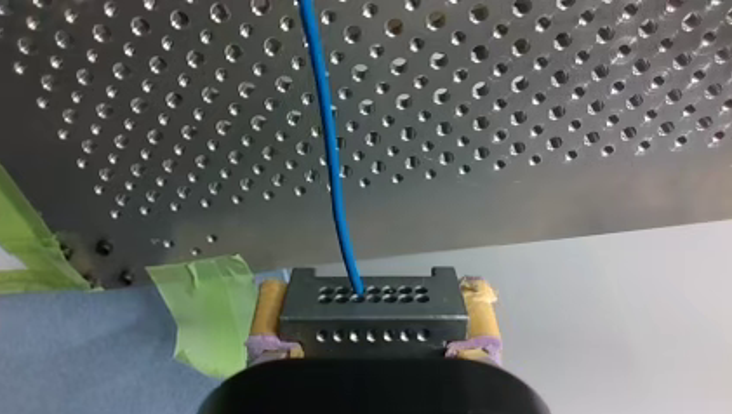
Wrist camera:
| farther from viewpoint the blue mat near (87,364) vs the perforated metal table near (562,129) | The blue mat |
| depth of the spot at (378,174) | 12.3in |
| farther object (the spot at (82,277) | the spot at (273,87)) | The spot at (82,277) |
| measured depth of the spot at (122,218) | 13.2in |
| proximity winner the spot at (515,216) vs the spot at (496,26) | The spot at (496,26) |
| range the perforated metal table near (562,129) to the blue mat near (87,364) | 16.6in |
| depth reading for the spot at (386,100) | 11.0in |
